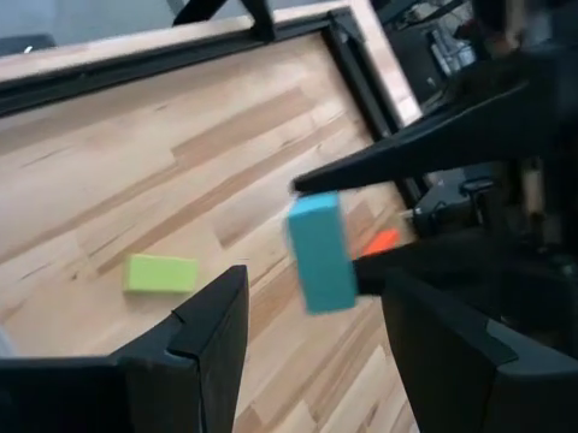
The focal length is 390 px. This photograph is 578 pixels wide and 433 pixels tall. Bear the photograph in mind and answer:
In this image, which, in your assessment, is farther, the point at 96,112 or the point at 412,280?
the point at 96,112

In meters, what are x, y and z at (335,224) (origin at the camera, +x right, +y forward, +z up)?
(0.013, 0.106, -0.002)

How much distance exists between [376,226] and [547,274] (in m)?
0.46

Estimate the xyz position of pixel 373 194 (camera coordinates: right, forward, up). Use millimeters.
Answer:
(128, 588, 33)

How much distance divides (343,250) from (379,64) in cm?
65.6

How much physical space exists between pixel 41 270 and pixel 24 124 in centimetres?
11.6

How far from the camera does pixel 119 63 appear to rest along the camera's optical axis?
359 mm

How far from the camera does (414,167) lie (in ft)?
0.40

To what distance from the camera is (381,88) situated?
2.084 ft

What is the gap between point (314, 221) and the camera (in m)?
0.11

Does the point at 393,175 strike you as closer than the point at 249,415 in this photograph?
Yes

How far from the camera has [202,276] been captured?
37.6 centimetres

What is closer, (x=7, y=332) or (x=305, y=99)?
(x=7, y=332)

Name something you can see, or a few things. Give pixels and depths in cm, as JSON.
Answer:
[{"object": "block", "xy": [323, 251], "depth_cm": 10.7}]

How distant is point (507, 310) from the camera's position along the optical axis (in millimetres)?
124

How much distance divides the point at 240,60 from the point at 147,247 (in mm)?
258

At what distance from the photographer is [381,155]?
12.1 centimetres

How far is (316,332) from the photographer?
0.45 metres
